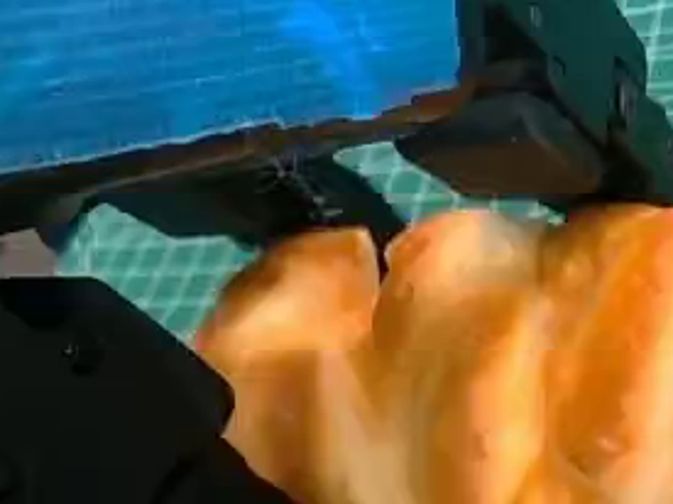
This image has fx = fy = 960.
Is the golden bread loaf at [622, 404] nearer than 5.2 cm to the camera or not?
Nope.

